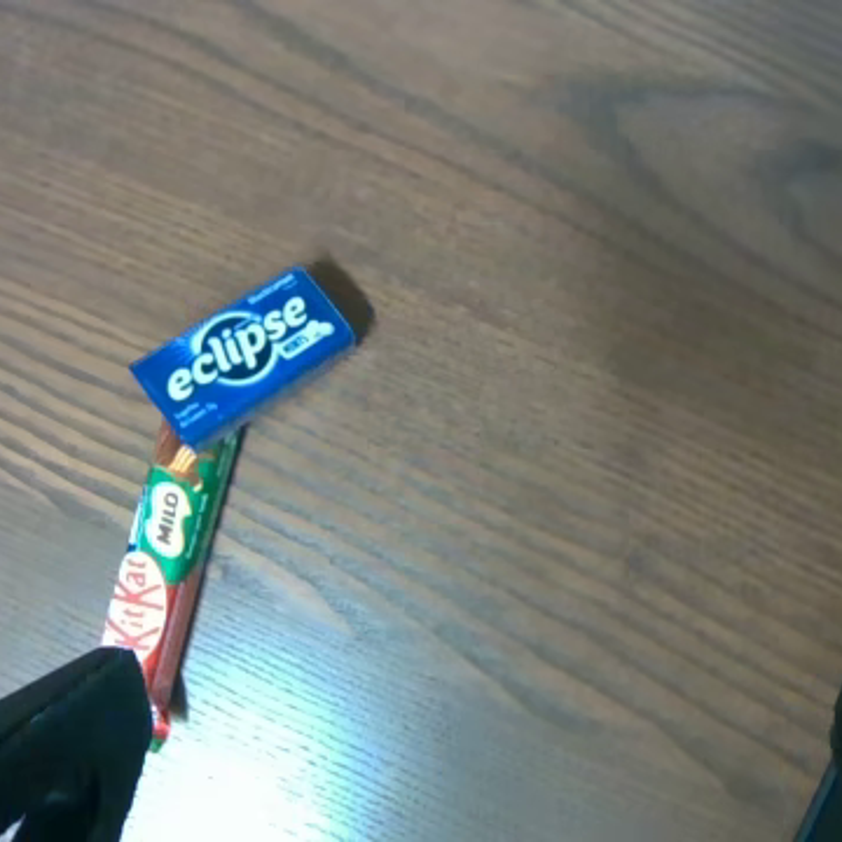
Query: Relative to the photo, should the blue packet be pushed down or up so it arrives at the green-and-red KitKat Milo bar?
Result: down
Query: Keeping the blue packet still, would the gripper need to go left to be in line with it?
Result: yes
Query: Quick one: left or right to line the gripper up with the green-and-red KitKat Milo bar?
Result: left
